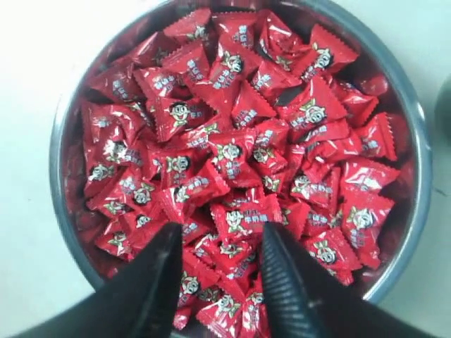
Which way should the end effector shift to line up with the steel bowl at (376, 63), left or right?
Right.
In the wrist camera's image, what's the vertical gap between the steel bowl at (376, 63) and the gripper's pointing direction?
Up by 5.2 centimetres.
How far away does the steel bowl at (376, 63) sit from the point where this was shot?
18.8 centimetres.
